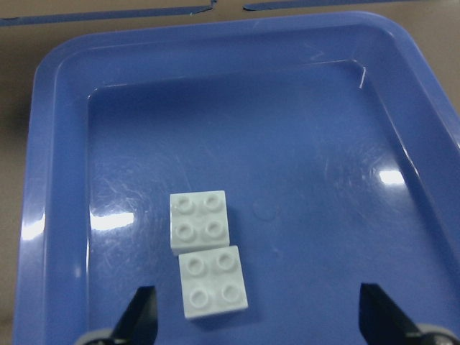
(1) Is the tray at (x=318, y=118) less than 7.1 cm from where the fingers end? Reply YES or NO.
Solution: NO
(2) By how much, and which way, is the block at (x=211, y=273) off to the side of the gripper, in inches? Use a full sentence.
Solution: The arm's lateral step to align the jaws with the block at (x=211, y=273) is 0.9 in to the left.
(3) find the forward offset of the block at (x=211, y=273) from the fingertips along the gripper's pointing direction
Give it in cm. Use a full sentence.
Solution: Counting only the direction the gripper points, the block at (x=211, y=273) is ahead of the jaw tips by 1.6 cm.
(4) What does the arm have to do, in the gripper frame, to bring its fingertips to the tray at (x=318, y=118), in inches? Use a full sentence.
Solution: Measured from the fingertips in the tool frame, the tray at (x=318, y=118) lies 2.1 in to the right, 3.4 in up and 3.8 in forward.
